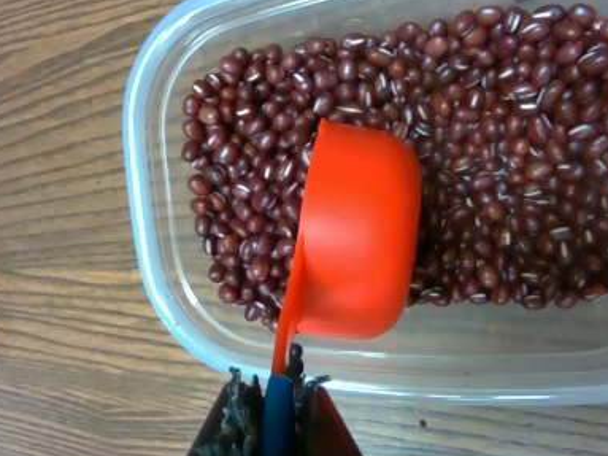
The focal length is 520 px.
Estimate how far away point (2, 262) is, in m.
0.29
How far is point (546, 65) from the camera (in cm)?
14.4
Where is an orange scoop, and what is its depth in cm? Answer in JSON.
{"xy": [350, 278], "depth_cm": 12.8}
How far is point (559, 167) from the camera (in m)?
0.15
